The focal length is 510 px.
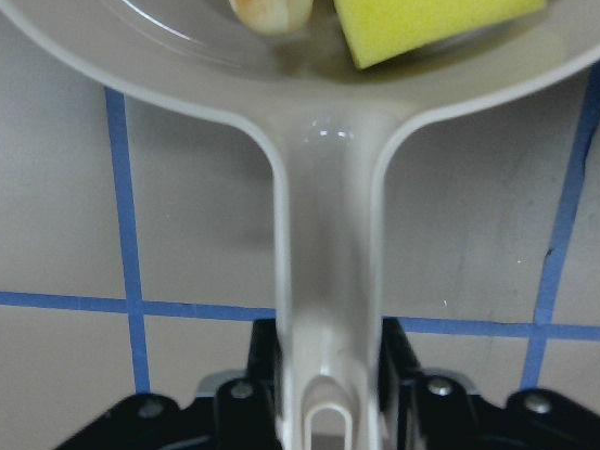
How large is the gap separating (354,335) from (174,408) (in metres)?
0.06

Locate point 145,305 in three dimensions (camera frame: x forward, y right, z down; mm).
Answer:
(302, -92, 48)

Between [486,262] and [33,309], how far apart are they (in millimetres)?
269

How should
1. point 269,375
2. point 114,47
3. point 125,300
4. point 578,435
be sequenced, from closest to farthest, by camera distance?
point 578,435, point 269,375, point 114,47, point 125,300

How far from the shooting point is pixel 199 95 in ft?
0.49

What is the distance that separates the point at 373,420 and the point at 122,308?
0.663ft

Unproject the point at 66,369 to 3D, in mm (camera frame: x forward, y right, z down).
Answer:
(323, -149, 92)

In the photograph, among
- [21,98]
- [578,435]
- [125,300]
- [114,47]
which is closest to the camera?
[578,435]

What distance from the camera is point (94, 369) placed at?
1.055 feet

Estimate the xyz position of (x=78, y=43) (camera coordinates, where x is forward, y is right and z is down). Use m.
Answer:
(0.143, -0.063, -0.052)

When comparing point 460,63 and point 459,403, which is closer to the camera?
point 459,403

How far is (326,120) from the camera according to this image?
0.508 feet

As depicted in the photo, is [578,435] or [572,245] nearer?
[578,435]

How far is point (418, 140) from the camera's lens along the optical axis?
0.845ft

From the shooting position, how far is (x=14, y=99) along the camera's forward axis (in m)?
0.26

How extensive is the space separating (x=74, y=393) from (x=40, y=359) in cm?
3.1

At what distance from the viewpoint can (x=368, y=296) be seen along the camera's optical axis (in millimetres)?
150

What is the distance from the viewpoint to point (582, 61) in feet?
0.45

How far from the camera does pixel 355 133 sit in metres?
0.15

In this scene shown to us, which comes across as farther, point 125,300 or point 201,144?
point 125,300

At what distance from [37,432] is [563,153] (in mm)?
369

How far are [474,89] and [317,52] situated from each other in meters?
0.06

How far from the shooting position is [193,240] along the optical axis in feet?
0.93
